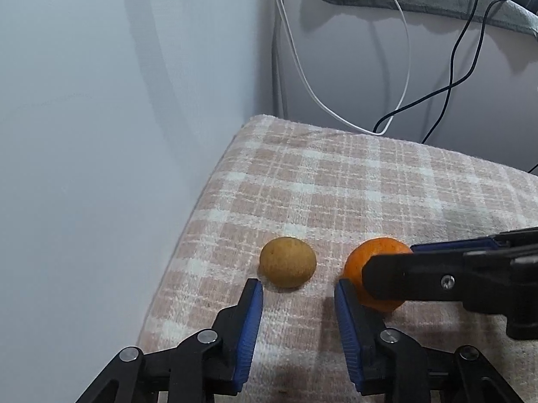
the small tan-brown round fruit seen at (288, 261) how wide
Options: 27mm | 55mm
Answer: 27mm
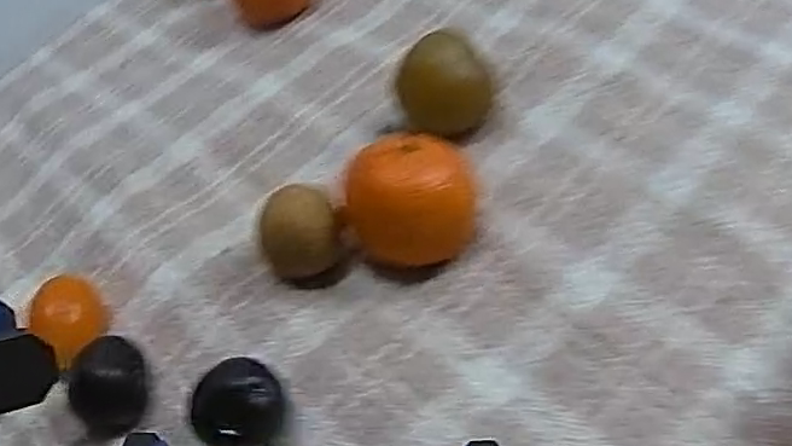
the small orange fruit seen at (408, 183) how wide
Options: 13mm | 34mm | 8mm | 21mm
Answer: 34mm
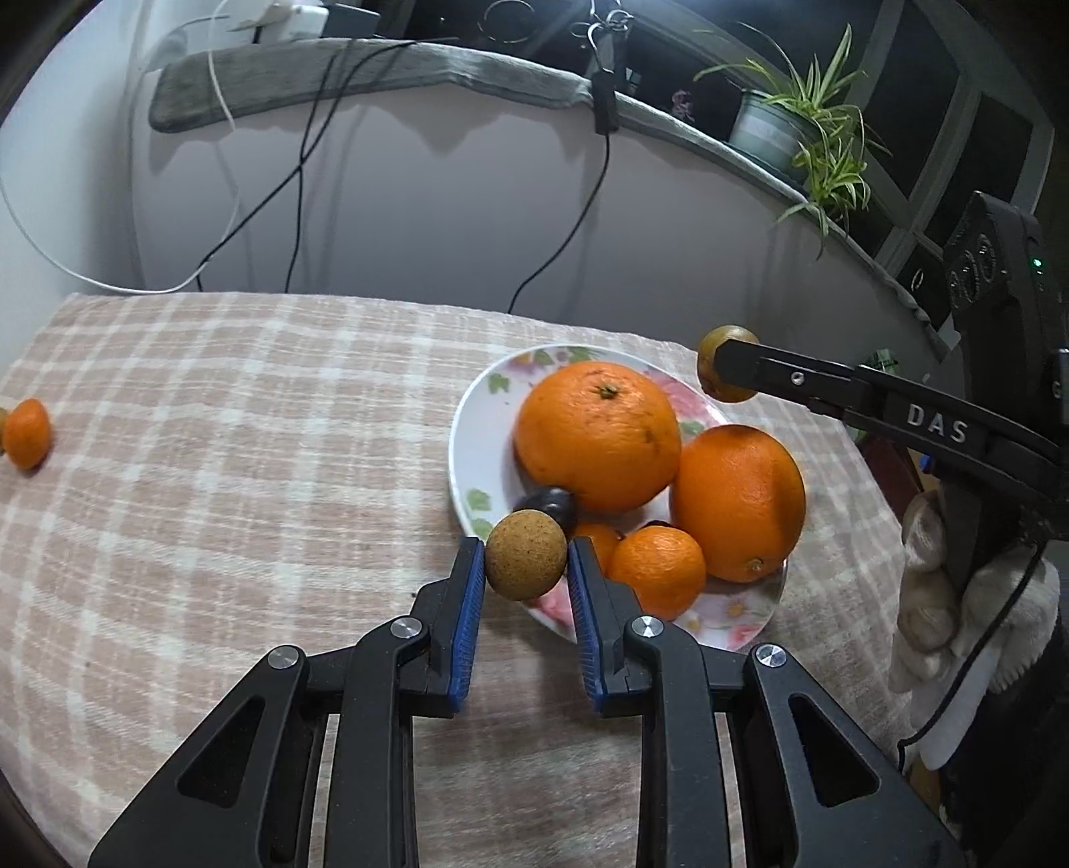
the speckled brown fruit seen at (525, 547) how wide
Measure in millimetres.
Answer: 23mm
